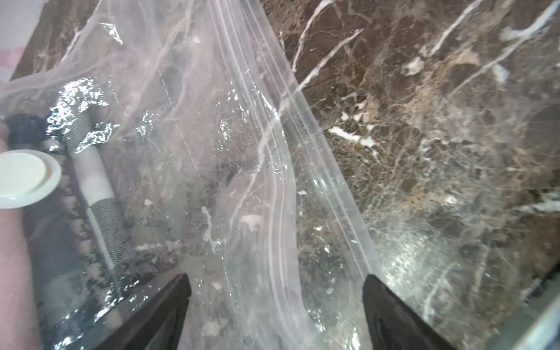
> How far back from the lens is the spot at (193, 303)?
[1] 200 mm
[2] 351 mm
[1] 200 mm
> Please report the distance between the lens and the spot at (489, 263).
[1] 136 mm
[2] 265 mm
[1] 136 mm
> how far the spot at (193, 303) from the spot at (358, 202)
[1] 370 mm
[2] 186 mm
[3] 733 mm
[2] 186 mm
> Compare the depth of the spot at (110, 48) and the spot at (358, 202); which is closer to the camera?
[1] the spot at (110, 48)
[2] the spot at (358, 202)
[2] the spot at (358, 202)
